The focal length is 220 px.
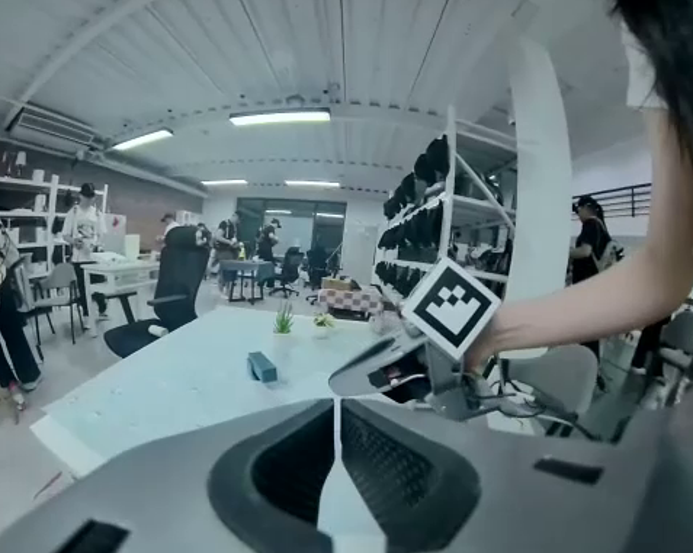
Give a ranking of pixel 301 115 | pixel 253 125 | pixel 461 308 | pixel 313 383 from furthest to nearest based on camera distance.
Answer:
pixel 253 125
pixel 301 115
pixel 313 383
pixel 461 308

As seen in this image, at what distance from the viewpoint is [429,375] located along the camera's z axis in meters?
0.20

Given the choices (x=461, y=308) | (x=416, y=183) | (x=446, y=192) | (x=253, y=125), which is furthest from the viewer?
(x=253, y=125)

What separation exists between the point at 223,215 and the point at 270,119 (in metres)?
2.80

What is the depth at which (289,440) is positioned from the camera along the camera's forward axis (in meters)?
0.07

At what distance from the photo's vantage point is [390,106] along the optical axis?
239.5cm

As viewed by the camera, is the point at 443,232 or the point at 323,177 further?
the point at 323,177

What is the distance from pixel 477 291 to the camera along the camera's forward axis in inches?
7.01

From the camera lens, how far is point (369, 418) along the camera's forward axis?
0.263 ft

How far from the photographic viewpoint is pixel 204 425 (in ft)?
0.84

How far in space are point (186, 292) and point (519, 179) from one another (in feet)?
7.32

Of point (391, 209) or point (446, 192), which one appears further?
point (391, 209)

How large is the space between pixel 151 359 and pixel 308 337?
0.44m

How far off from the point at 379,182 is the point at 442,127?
6.524 feet

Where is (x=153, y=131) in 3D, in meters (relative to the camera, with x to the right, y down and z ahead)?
(-2.658, -2.103, 2.122)

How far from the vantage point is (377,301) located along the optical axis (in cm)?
222.8

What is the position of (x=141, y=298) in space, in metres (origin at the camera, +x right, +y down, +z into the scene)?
(-2.388, 0.227, 1.958)

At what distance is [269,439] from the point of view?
0.06m

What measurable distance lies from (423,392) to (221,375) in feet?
1.32

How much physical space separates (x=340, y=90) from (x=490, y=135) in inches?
74.40

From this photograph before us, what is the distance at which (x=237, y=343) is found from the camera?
0.56 m

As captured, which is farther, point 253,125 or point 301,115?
point 253,125

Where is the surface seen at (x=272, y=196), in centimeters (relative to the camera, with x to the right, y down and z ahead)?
(-155.0, -171.2, 436.9)
